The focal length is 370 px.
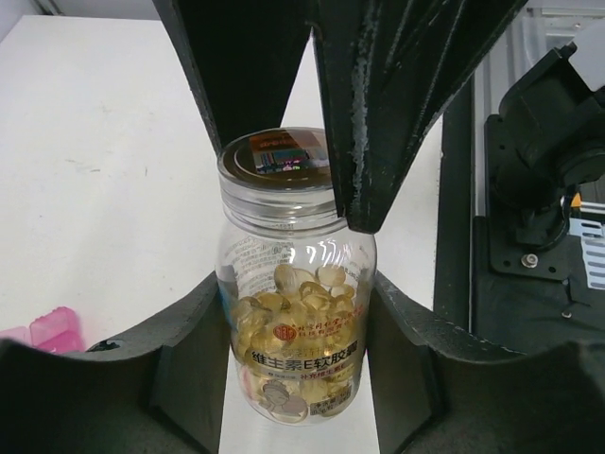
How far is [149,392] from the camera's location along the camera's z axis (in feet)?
0.204

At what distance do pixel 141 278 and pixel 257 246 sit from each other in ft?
1.089

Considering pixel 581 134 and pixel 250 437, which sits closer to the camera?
pixel 581 134

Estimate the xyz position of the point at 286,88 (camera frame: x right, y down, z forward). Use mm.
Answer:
(-6, -46, 118)

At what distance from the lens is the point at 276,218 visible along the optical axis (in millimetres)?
94

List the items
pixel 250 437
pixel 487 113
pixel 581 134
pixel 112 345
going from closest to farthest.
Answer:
pixel 112 345 < pixel 581 134 < pixel 250 437 < pixel 487 113

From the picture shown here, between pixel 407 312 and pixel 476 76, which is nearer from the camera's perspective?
pixel 407 312

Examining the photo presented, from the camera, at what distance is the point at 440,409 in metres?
0.061

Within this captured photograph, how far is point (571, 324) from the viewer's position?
1.063 feet

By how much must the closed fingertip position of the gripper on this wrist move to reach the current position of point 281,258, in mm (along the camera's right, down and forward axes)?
(-5, -10, -49)

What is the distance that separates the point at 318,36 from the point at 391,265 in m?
0.324

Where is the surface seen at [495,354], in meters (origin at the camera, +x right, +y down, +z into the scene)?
(0.034, 0.021, 0.065)

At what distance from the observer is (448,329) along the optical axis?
0.280 ft

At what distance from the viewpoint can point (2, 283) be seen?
1.316 ft

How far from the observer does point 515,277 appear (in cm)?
34.9

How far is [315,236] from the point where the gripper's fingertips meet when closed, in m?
0.053

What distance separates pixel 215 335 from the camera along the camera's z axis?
0.105m

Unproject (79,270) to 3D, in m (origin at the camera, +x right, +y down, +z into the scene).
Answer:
(-0.244, 0.040, 0.399)

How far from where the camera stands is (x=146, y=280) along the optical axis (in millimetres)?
386

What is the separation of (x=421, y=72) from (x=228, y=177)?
0.166ft

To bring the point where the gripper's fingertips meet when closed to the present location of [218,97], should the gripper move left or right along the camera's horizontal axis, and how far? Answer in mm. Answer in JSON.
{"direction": "left", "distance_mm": 22}

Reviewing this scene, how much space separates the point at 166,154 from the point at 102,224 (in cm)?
11.3

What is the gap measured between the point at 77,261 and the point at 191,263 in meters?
0.131

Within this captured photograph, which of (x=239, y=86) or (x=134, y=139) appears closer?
(x=239, y=86)

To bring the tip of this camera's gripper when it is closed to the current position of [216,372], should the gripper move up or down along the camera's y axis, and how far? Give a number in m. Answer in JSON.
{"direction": "down", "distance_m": 0.023}

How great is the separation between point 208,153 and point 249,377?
1.233 ft

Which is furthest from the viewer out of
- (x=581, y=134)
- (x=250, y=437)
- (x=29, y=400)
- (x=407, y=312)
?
(x=250, y=437)
